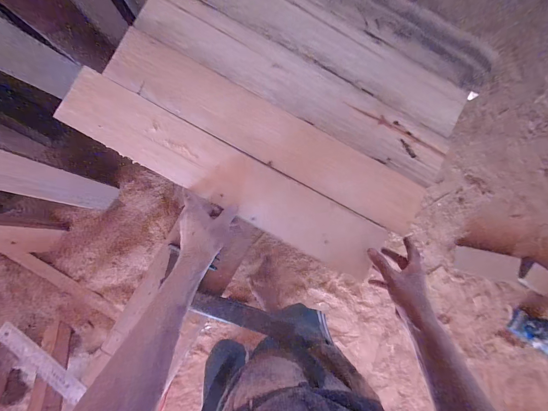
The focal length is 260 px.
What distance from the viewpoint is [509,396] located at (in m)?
1.22

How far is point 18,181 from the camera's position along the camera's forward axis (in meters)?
0.85

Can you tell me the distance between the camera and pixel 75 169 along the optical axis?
98.8 cm

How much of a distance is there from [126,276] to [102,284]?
0.09 meters

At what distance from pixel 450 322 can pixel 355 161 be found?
124.1 centimetres

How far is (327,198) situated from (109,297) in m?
1.03

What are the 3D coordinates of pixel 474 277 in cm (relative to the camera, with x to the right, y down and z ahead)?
(101.7, 36.3, 129.6)

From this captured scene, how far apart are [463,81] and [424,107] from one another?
0.320ft

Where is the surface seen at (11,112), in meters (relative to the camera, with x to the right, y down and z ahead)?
(-0.834, -0.296, 0.817)

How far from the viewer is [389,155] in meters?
0.50

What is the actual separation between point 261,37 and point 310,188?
0.985 feet

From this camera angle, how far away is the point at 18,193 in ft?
2.83

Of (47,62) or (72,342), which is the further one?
(72,342)

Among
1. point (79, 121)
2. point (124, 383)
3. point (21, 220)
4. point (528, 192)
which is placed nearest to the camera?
point (124, 383)

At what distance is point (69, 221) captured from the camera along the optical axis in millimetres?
1043

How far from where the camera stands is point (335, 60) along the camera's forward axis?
488 mm

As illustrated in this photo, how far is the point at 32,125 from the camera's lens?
874mm

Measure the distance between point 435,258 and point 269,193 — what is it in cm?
117.9

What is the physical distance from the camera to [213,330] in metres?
1.21

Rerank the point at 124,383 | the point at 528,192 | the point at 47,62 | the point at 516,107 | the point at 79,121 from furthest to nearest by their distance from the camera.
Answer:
1. the point at 528,192
2. the point at 516,107
3. the point at 47,62
4. the point at 79,121
5. the point at 124,383

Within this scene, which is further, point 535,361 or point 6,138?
point 535,361

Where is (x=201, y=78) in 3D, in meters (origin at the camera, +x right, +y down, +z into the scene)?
(-0.136, -0.237, 0.478)

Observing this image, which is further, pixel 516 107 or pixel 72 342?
pixel 516 107
